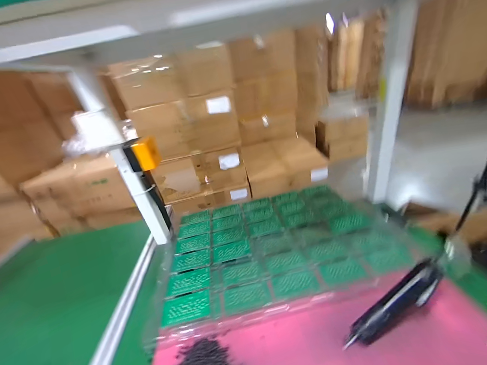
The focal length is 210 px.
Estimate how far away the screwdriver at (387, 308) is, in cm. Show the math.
Edges: (343, 348), (437, 262)
Actual size parallel to the image plane: about 23.4 cm
Apparent size = sqrt((437 - 343)^2 + (348 - 262)^2) = 127 px
Distance from the camera = focal length * actual size / apparent size = 210 * 23.4 / 127 = 38.7 cm
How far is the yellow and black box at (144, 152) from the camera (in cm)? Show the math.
Edges: (136, 138), (148, 171)
Actual size parallel to the image plane: about 9.8 cm
Apparent size = sqrt((148 - 136)^2 + (171 - 138)^2) = 35 px
Distance from the camera = focal length * actual size / apparent size = 210 * 9.8 / 35 = 58.8 cm
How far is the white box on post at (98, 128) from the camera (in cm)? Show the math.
Edges: (90, 111), (104, 148)
Actual size parallel to the image plane: about 9.8 cm
Apparent size = sqrt((104 - 90)^2 + (148 - 111)^2) = 40 px
Distance from the camera = focal length * actual size / apparent size = 210 * 9.8 / 40 = 51.5 cm
